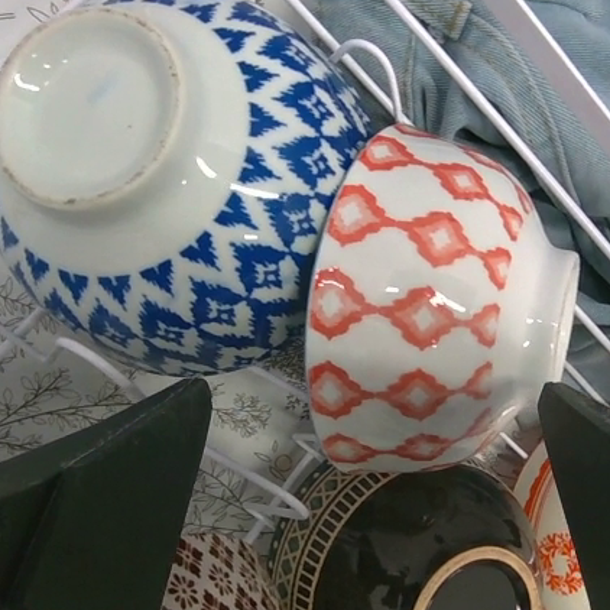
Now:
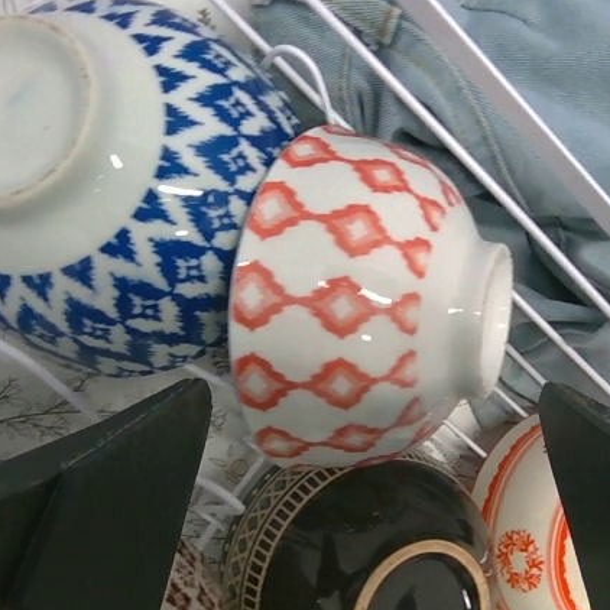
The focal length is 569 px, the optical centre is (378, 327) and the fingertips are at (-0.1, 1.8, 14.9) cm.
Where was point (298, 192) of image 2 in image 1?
[378, 197]
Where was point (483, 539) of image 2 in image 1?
[530, 543]
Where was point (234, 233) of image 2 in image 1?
[313, 238]
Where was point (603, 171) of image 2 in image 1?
out of view
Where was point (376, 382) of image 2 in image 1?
[452, 394]
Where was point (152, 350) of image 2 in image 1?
[220, 353]
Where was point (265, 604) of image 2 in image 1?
[317, 605]
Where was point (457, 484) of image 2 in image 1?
[501, 484]
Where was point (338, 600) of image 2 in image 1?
[397, 604]
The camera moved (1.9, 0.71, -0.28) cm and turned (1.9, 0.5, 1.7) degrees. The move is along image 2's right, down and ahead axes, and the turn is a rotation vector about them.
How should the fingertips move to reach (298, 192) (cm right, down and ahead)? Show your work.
Match in image 1: (378, 197)
Lens distortion: small
Corrected for the turn = (378, 197) rotated by (-1.9, -0.5, -1.7) degrees = (370, 217)
Shift in x = 370 - 298 = 72 px
Pixels from centre = 370 - 378 = -8 px
Depth = (focal length · move right - pixels from centre · move ahead) / shift = (569 · 1.9 - (-8) · (-0.28)) / 72 = (1081.1 - 2.24) / 72 = 1078.86 / 72 = 15.0 cm
Right of the camera = (x - centre x) · depth / focal length = (298 - 378) · 15.0 / 569 = -2.1 cm
Down from the camera = (y - centre y) · depth / focal length = (192 - 327) · 15.0 / 569 = -3.6 cm
Offset = (right, down, depth) - fingertips = (-2.1, -3.6, 15.0) - (-0.1, 1.8, 14.9) = (-2.0, -5.4, 0.1) cm
Between the fingers? no
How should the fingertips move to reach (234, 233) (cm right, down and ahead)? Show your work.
Match in image 1: (313, 238)
Lens distortion: small
Corrected for the turn = (313, 238) rotated by (-1.9, -0.5, -1.7) degrees = (306, 259)
Shift in x = 306 - 234 = 72 px
Pixels from centre = 306 - 378 = -72 px
Depth = (focal length · move right - pixels from centre · move ahead) / shift = (569 · 1.9 - (-72) · (-0.28)) / 72 = (1081.1 - 20.16) / 72 = 1060.94 / 72 = 14.7 cm
Right of the camera = (x - centre x) · depth / focal length = (234 - 378) · 14.7 / 569 = -3.7 cm
Down from the camera = (y - centre y) · depth / focal length = (233 - 327) · 14.7 / 569 = -2.4 cm
Offset = (right, down, depth) - fingertips = (-3.7, -2.4, 14.7) - (-0.1, 1.8, 14.9) = (-3.6, -4.2, -0.2) cm
Between the fingers? no
